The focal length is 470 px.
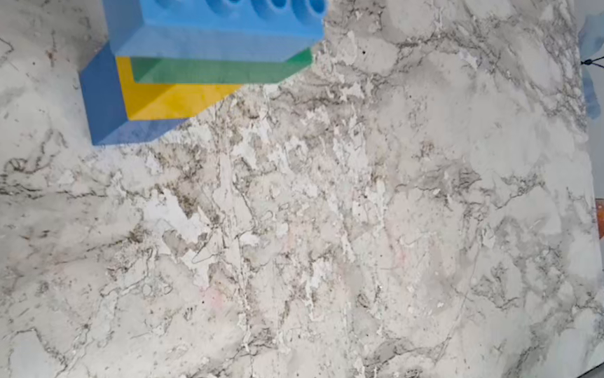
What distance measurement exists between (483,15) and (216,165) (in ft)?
1.19

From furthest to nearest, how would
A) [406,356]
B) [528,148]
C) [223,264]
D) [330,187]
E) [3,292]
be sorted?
[528,148] > [406,356] > [330,187] > [223,264] > [3,292]

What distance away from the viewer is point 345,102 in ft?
1.14

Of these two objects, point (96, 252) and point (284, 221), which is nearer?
point (96, 252)

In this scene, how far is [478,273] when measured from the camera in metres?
0.45

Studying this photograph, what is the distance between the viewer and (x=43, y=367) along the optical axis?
17.5 cm

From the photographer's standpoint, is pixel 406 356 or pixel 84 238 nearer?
pixel 84 238

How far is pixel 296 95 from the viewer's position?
31.3cm

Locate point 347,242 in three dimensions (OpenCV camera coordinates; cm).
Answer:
(2.8, 3.5, 32.8)

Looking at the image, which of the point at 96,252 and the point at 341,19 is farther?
the point at 341,19

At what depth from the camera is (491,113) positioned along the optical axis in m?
0.50

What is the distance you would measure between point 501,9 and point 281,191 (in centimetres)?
36.8

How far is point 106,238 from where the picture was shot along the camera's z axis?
0.20 m

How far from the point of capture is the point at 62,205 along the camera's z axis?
19.3cm

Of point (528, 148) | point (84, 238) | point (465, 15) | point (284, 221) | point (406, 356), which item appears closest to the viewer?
point (84, 238)

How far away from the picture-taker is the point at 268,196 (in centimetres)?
28.4

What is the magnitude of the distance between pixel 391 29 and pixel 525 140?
23.0 centimetres

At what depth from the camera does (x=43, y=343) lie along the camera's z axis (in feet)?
0.58

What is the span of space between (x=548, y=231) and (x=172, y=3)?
54.2cm

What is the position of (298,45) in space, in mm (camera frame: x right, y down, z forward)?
(-3, -40, 153)

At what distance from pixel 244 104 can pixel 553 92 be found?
46.0 centimetres

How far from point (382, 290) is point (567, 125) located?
0.40m

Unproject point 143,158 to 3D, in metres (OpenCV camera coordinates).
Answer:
(-0.079, -0.014, 0.227)
